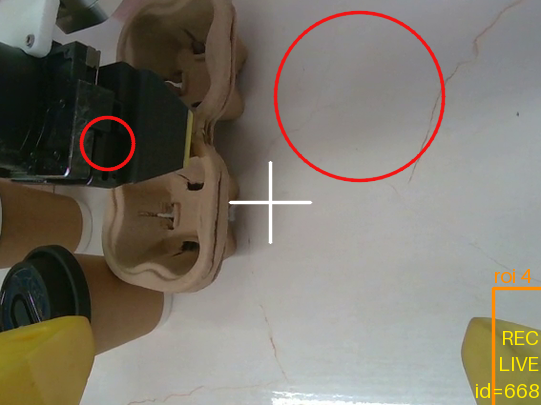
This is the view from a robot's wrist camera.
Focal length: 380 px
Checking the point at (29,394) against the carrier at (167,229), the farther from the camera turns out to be the carrier at (167,229).
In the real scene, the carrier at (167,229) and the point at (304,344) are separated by 139 millimeters, point to point.
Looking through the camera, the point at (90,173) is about 169 millimeters away.
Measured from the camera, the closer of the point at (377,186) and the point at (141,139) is the point at (141,139).
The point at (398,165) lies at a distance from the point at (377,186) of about 18 millimeters.
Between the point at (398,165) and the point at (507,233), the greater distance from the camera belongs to the point at (398,165).
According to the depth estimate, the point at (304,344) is 249 millimeters from the camera.
